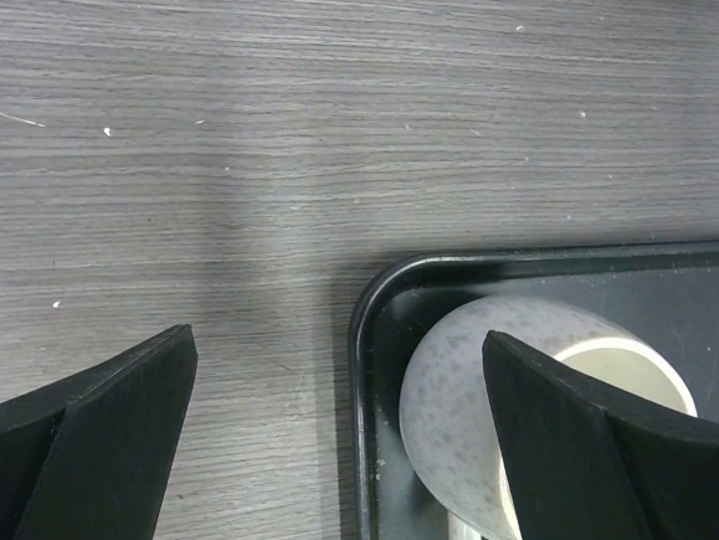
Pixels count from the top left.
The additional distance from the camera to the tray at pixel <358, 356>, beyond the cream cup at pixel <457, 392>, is 3.5 cm.
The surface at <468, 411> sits 15.7 cm from the camera.
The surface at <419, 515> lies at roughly 23.2 cm from the camera.
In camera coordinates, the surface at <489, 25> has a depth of 23.7 cm.
